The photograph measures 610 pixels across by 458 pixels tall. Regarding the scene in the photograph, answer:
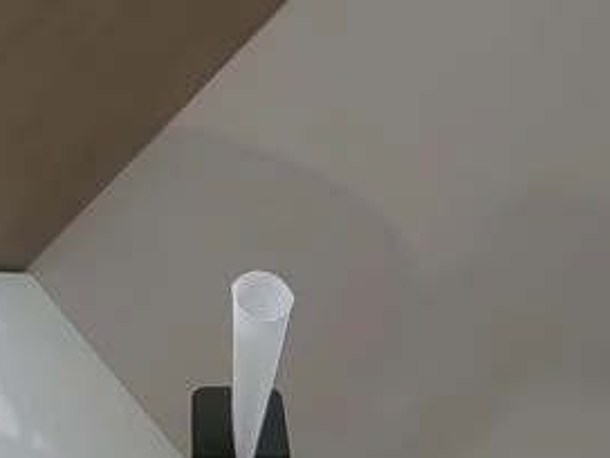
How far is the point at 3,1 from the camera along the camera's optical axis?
0.46 meters

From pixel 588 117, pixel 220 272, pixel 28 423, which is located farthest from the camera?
pixel 220 272

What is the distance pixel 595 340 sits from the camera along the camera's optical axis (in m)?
0.72

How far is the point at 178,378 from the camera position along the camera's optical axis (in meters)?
0.78

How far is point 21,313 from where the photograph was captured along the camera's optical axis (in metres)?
0.72

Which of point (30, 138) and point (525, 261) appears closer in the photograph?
point (30, 138)

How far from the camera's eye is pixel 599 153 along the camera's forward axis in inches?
28.15

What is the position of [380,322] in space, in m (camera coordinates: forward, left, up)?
(0.751, -0.061, -0.077)

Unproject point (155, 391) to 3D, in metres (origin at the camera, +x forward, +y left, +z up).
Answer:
(0.788, 0.135, -0.146)

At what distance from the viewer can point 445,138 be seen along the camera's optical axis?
29.11 inches

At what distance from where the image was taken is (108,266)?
2.614 feet

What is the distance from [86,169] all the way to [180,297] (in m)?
0.14

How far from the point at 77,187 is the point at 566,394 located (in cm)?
43.5

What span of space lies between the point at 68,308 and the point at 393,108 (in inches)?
13.58

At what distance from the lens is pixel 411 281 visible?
74.6 centimetres

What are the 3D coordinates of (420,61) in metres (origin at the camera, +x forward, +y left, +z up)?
(0.742, -0.094, 0.138)

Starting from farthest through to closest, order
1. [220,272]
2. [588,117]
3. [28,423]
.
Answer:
[220,272] > [588,117] > [28,423]

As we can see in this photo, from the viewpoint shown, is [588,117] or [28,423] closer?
[28,423]

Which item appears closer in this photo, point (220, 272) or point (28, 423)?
point (28, 423)

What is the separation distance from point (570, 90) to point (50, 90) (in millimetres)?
403

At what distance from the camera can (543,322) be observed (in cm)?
72.6

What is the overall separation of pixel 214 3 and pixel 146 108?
115 millimetres

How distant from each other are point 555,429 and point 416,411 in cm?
10.8
